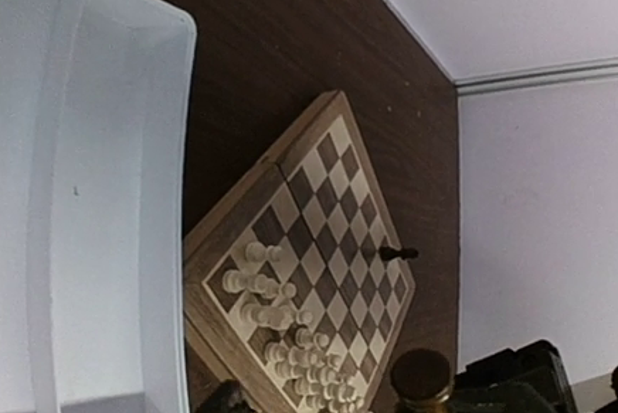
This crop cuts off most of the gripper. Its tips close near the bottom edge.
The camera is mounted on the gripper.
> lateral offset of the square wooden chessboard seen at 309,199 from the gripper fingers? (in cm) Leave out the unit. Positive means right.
-6
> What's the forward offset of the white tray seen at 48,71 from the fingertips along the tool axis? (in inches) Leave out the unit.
6
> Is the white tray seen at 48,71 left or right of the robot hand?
left
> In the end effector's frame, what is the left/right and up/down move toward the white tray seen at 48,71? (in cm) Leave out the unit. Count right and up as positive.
-19, 4
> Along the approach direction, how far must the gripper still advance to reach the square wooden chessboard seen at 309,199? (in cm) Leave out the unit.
30
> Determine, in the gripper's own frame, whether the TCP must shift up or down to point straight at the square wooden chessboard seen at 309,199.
down
